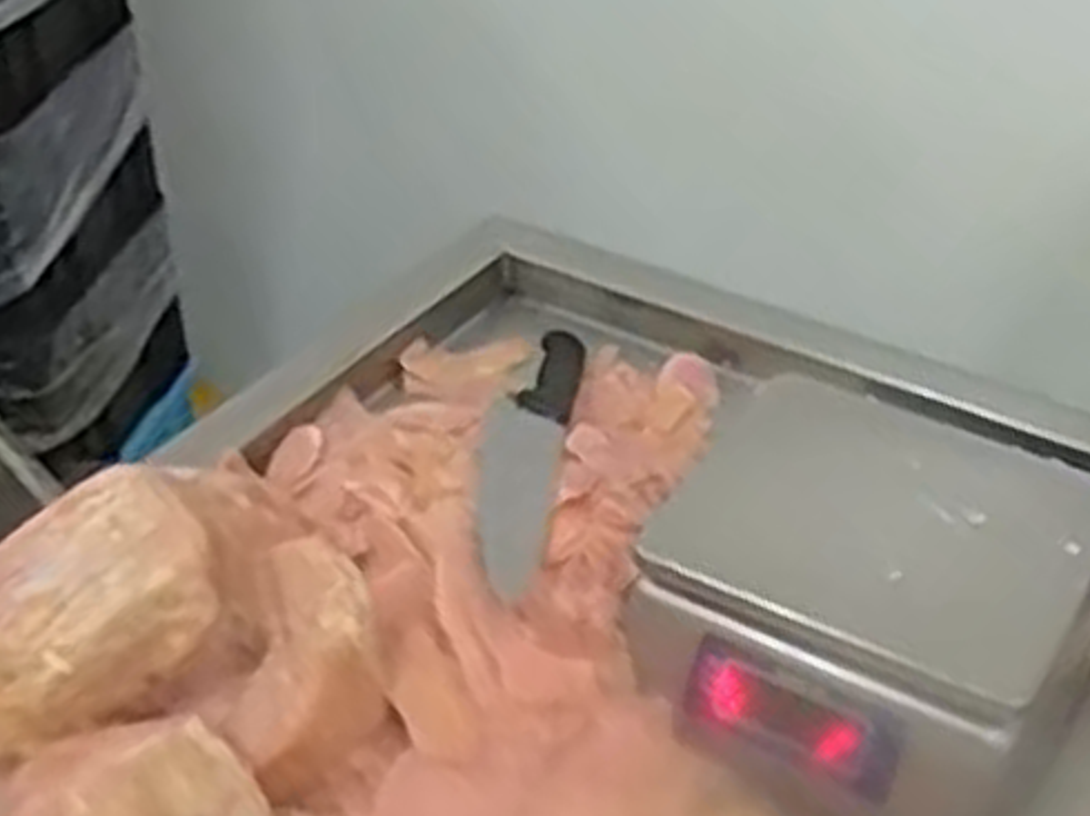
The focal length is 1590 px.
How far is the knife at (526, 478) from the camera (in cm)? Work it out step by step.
Edge pixels: (563, 329), (502, 593)
Actual size across the line of sight ~ 17.3 cm
Apparent size = sqrt((563 - 502)**2 + (593 - 329)**2) = 271 px
Depth = focal length * actual size / apparent size = 1590 * 17.3 / 271 = 101.5 cm
